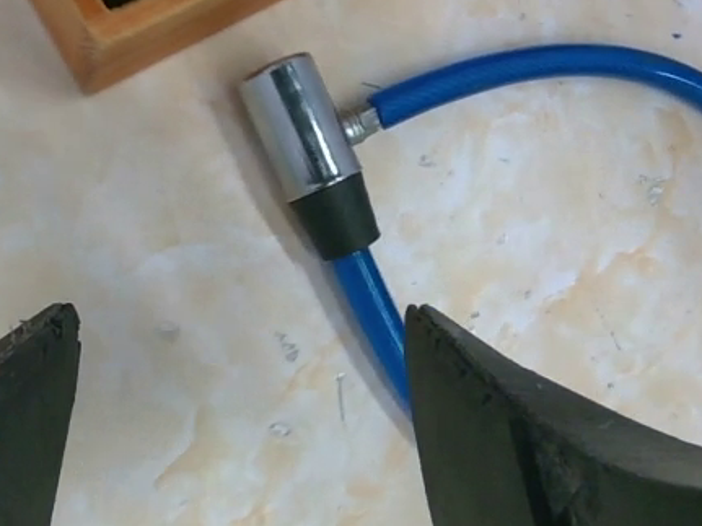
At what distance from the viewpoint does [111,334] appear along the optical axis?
20.1 centimetres

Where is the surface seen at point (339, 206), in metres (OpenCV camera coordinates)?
(-0.004, -0.017, 0.208)

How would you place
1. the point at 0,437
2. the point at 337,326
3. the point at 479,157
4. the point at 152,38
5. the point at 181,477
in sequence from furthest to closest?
the point at 479,157
the point at 337,326
the point at 181,477
the point at 152,38
the point at 0,437

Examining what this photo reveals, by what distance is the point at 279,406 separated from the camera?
22.2 cm

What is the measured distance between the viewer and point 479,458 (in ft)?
0.36

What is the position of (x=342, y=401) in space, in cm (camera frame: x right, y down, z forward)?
(-0.4, 4.4, 23.0)

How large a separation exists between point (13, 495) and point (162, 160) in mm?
126

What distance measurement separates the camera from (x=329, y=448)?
228 mm

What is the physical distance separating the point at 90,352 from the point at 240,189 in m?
0.07

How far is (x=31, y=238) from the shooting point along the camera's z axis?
19.3 centimetres

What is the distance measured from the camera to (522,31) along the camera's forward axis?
262 mm

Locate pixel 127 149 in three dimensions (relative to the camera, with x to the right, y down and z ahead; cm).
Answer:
(-6.8, -3.4, 20.5)

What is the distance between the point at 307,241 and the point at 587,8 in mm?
143

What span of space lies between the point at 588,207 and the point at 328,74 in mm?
109

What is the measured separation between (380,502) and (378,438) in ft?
0.07

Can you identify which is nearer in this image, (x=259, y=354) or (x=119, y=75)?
(x=119, y=75)

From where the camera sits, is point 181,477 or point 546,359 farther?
point 546,359

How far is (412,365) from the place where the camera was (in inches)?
5.94

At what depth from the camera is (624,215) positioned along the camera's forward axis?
0.28m

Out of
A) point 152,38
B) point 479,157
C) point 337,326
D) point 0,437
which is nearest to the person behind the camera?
point 0,437

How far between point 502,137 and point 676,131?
0.08 m

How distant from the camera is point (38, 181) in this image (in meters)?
0.19

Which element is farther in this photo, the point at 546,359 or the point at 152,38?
the point at 546,359
